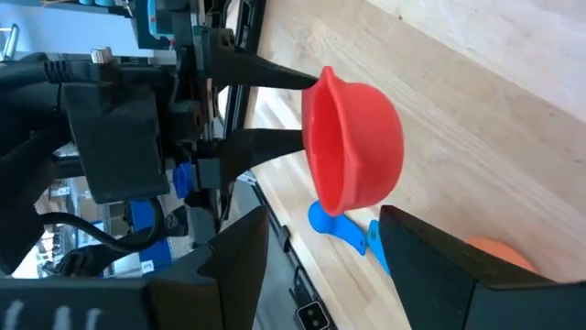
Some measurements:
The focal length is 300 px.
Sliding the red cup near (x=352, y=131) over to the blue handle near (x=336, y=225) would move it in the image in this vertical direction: down.
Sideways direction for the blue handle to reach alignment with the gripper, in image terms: left.
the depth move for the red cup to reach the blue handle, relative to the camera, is farther
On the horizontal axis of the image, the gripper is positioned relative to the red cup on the left.
